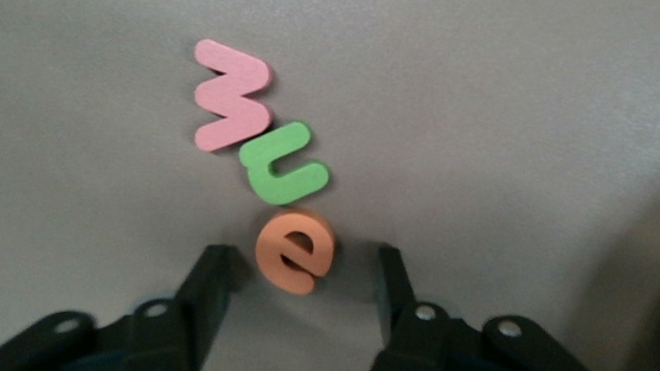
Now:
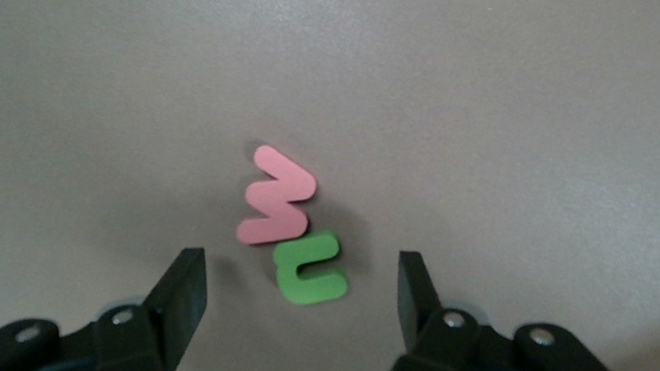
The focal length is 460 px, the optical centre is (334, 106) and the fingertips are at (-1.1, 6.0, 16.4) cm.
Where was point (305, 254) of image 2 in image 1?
[274, 148]
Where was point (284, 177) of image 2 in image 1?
[232, 69]
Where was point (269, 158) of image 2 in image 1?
[210, 51]
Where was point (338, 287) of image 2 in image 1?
[318, 177]
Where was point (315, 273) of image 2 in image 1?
[291, 167]
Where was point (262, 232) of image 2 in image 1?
[222, 135]
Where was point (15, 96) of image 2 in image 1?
out of view
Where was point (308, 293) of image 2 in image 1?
[287, 190]
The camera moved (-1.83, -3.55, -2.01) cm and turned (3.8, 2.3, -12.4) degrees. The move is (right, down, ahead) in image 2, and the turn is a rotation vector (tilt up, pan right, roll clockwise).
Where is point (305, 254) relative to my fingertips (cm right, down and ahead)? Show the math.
Match in image 1: (274, 148)
Lens distortion: small
Without the rotation = (274, 148) rotated by (-3.8, -2.3, 12.4) degrees = (244, 163)
Shift in y = 163 - 254 = -91 px
Pixels from centre = 163 - 106 = 57 px
Depth = (focal length · move down - pixels from centre · move ahead) / shift = (460 · (-3.55) - 57 · (-2.01)) / (-91) = (-1633 - (-114.57)) / (-91) = -1518.43 / (-91) = 16.7 cm
Right of the camera = (x - centre x) · depth / focal length = (305 - 334) · 16.7 / 460 = -1.1 cm
Down from the camera = (y - centre y) · depth / focal length = (254 - 106) · 16.7 / 460 = 5.4 cm
From the fingertips = (right, down, depth) - fingertips = (-1.1, 5.4, 16.7) - (-1.1, 6.0, 16.4) = (0.0, -0.6, 0.3) cm
If I closed now, would that point be between the fingertips? yes
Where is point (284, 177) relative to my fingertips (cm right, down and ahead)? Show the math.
Match in image 1: (232, 69)
Lens distortion: small
Without the rotation = (232, 69) rotated by (-3.8, -2.3, 12.4) degrees = (220, 76)
Shift in y = 76 - 177 = -101 px
Pixels from centre = 76 - 106 = -30 px
Depth = (focal length · move down - pixels from centre · move ahead) / shift = (460 · (-3.55) - (-30) · (-2.01)) / (-101) = (-1633 - 60.3) / (-101) = -1693.3 / (-101) = 16.8 cm
Right of the camera = (x - centre x) · depth / focal length = (284 - 334) · 16.8 / 460 = -1.8 cm
Down from the camera = (y - centre y) · depth / focal length = (177 - 106) · 16.8 / 460 = 2.6 cm
From the fingertips = (right, down, depth) - fingertips = (-1.8, 2.6, 16.8) - (-1.1, 6.0, 16.4) = (-0.7, -3.4, 0.4) cm
If I closed now, would that point be between the fingertips? no
